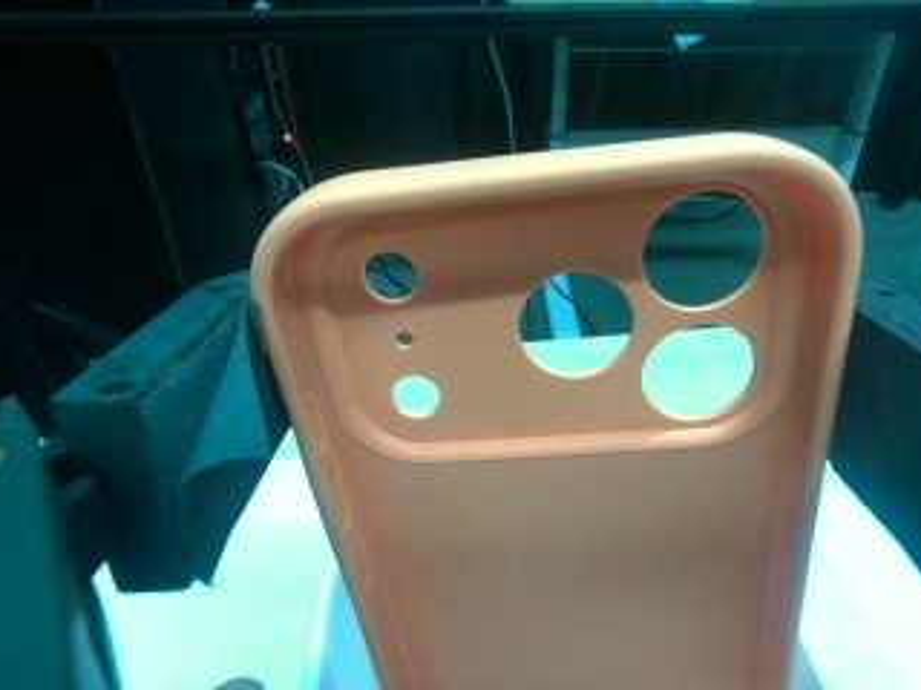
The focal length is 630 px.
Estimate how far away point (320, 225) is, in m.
0.081
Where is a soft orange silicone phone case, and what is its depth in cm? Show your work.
Pixel: (559, 432)
Endpoints: (292, 412), (833, 412)
Size in the image = 833 - 292 = 541 px
Physical size ≈ 7.7 cm
Distance = focal length × physical size / size in the image = 630 × 7.7 / 541 = 9.0 cm
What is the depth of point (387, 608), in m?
0.107
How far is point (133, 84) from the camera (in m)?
1.000
